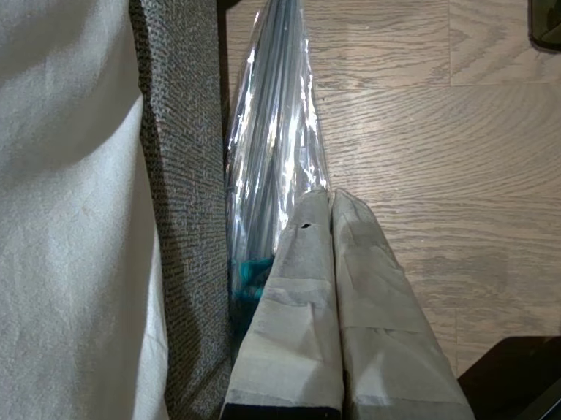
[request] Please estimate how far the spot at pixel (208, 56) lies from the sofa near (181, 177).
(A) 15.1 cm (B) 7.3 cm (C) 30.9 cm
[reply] A
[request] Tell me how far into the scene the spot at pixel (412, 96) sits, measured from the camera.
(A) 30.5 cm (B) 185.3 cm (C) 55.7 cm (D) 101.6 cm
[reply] C
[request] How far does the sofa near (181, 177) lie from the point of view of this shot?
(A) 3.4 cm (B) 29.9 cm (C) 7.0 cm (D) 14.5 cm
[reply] B
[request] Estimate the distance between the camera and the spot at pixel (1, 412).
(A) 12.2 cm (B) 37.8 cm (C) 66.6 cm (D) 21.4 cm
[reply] A
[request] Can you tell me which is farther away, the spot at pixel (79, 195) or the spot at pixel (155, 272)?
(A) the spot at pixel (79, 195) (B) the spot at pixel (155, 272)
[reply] B
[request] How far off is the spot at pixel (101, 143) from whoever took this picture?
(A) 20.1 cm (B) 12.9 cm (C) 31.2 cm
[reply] A
